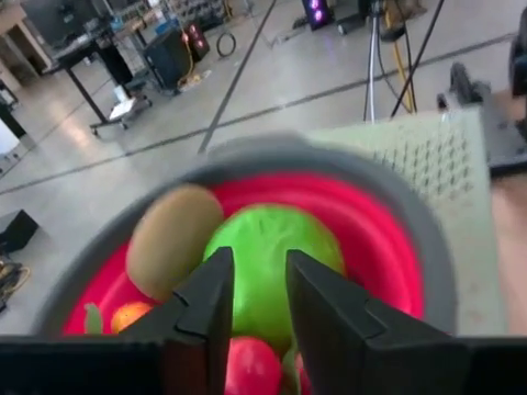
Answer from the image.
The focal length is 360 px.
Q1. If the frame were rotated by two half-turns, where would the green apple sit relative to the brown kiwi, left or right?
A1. right

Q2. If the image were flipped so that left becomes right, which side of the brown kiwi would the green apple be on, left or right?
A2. left

